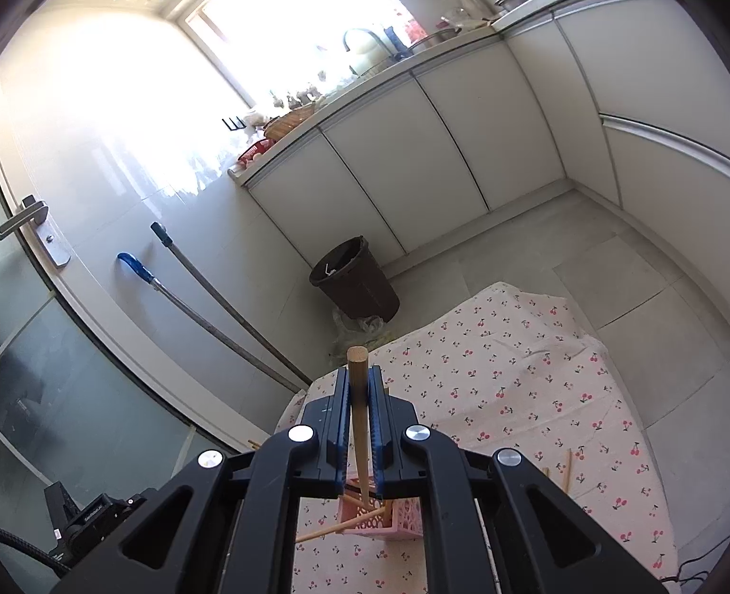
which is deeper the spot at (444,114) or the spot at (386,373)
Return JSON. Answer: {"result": "spot at (444,114)"}
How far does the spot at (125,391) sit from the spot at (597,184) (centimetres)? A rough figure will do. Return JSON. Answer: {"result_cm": 140}
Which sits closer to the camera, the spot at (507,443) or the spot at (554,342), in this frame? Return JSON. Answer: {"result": "spot at (507,443)"}
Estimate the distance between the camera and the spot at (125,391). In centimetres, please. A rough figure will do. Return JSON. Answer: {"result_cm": 36}
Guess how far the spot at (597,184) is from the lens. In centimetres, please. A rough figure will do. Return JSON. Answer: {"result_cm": 73}
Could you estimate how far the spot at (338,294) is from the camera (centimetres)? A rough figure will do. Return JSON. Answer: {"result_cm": 105}
